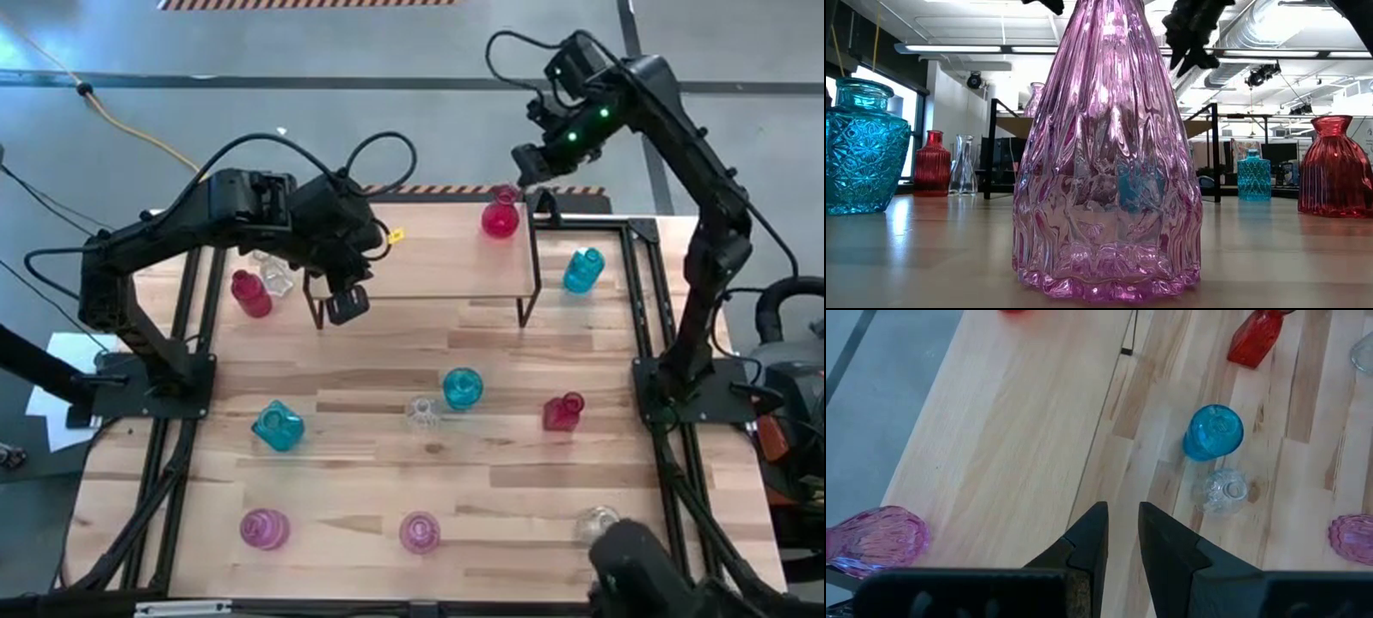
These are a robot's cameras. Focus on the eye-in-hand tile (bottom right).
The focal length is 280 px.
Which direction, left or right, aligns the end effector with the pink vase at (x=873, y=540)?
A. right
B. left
B
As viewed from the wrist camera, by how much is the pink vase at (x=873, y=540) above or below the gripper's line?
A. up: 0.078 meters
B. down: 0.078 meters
B
